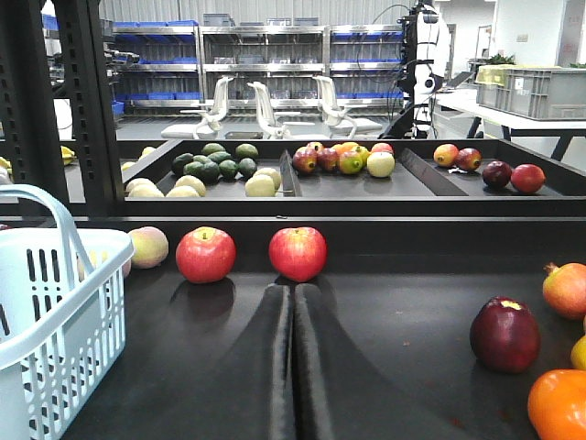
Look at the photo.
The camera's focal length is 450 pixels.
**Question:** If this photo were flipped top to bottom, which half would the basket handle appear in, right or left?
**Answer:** Left

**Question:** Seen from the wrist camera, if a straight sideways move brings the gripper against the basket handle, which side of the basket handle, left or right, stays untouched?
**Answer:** Left

